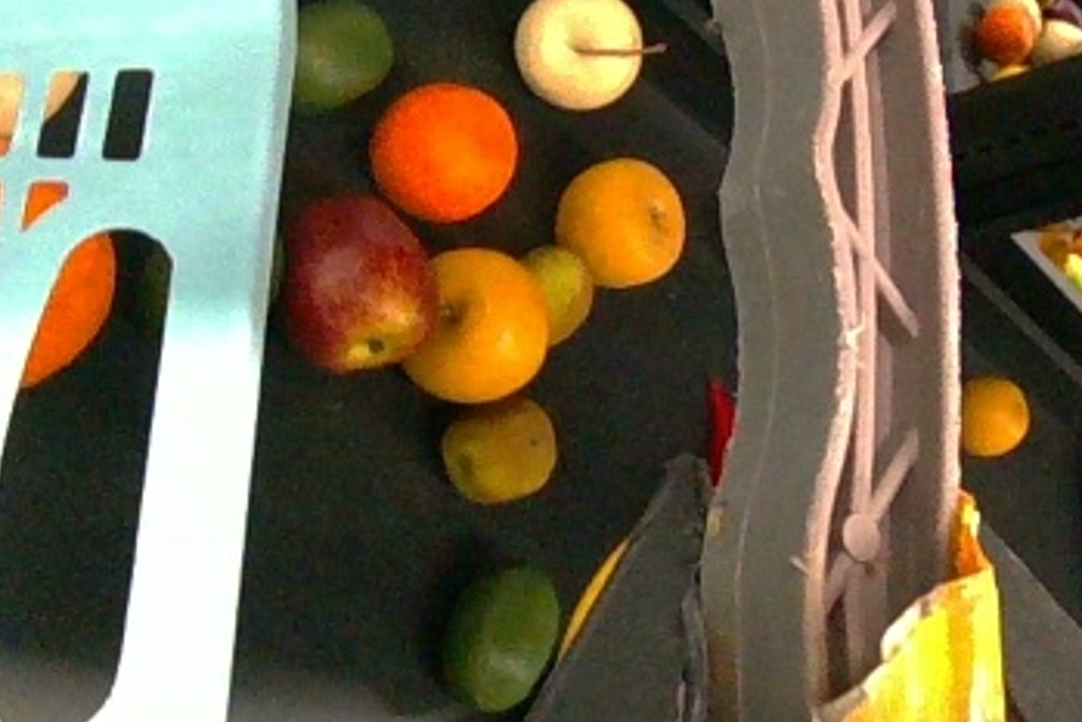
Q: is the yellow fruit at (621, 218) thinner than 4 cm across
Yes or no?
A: no
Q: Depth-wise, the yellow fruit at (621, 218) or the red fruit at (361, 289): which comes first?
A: the red fruit
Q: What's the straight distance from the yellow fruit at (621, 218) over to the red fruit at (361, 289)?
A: 23.5 cm
